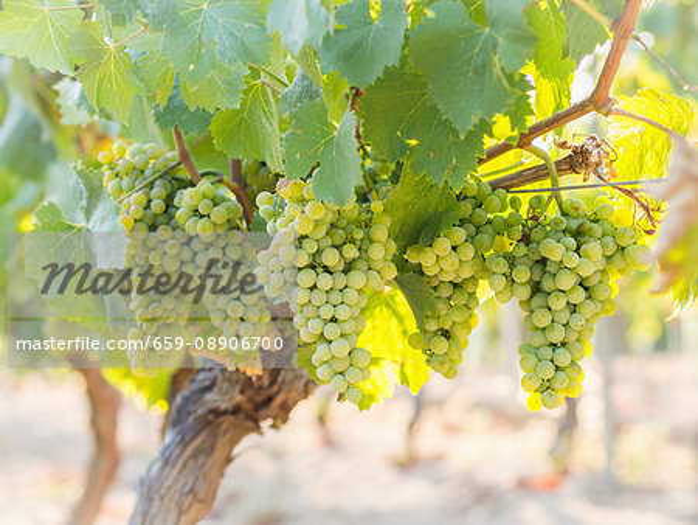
The green leaf at (418, 128) appears at a camera distance of 70cm.
In camera coordinates, the vine leaf at (78, 247) has a depth of 87cm.
The grape bunch at (179, 247) appears at a camera distance of 80cm.
From the viewpoint of this photo, pixel (608, 266) is 72cm away.
The distance between the lens and pixel (450, 222) is 72cm.
The distance from the camera to pixel (70, 221) is 88cm.
